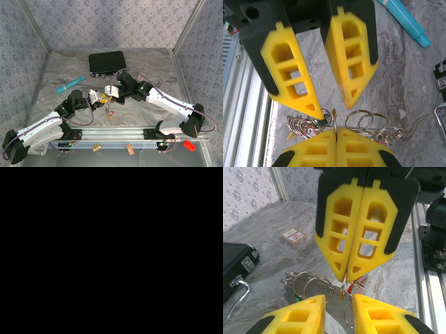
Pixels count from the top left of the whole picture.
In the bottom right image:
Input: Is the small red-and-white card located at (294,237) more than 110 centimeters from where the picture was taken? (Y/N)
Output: N
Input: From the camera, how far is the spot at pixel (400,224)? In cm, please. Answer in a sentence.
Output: In camera coordinates, the spot at pixel (400,224) has a depth of 7.3 centimeters.
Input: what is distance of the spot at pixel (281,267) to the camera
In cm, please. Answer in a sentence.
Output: The spot at pixel (281,267) lies at roughly 39.3 centimeters from the camera.
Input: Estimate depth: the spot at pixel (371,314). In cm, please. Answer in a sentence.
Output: Looking through the camera, the spot at pixel (371,314) is about 6.9 centimeters away.
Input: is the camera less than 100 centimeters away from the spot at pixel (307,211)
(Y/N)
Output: Y
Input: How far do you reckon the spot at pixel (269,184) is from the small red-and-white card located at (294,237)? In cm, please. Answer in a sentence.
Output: Going straight from the spot at pixel (269,184) to the small red-and-white card located at (294,237) covers 49.9 centimeters.
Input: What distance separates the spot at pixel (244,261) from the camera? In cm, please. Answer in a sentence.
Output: The camera is separated from the spot at pixel (244,261) by 35.2 centimeters.
